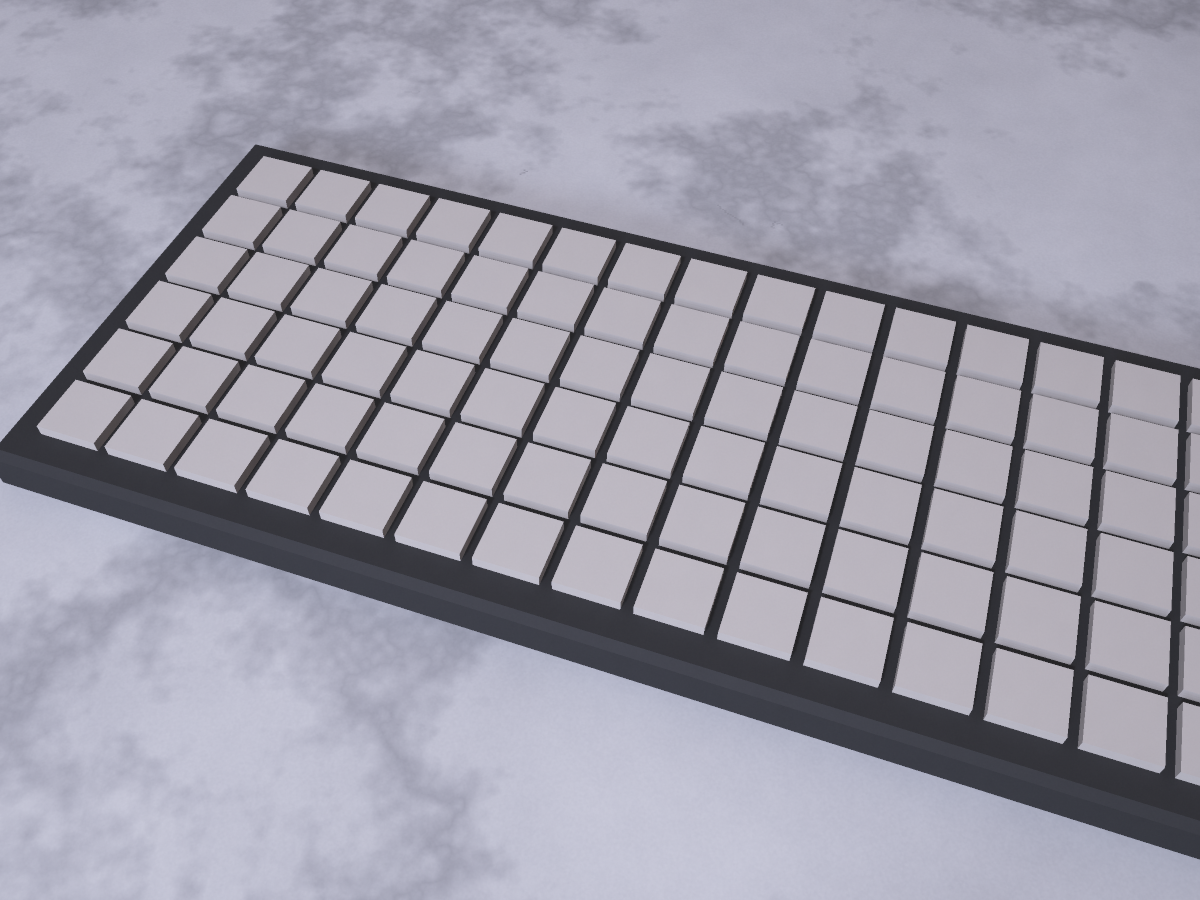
### Quick one: the point at (1132, 438) or the point at (861, 654), which is farther out from the camera?
the point at (1132, 438)

### From the camera, how far is the keyboard at (671, 475)?
277 mm

### how about the point at (351, 677), is it farther than 100 mm from the camera
Yes or no?
yes

### Let me check the distance from the point at (1132, 438) to the keyboard at (671, 475).
113 mm

### How do the point at (744, 47) and the point at (860, 531) compare, which is closer to the camera?
the point at (860, 531)

### Checking: how far is the point at (583, 653) from my camera right now?
254 mm

### What is the depth value of the point at (337, 232)?
328 mm

